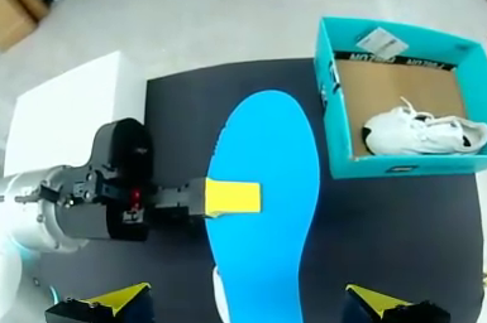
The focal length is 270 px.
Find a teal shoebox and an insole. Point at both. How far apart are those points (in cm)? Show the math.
Teal shoebox: at (434, 68), depth ≈ 51.1 cm
Insole: at (266, 144), depth ≈ 20.6 cm
Difference in the image plane ≈ 54.3 cm
Depth difference = 51.1 - 20.6 = 30.5 cm
Total distance = √(difference in the image plane² + depth difference²) = √(54.3² + 30.5²) = 62.3 cm
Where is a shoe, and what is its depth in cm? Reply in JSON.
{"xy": [404, 130], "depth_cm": 44.1}
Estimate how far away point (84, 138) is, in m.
0.445
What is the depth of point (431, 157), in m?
0.353
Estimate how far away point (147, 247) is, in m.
0.550
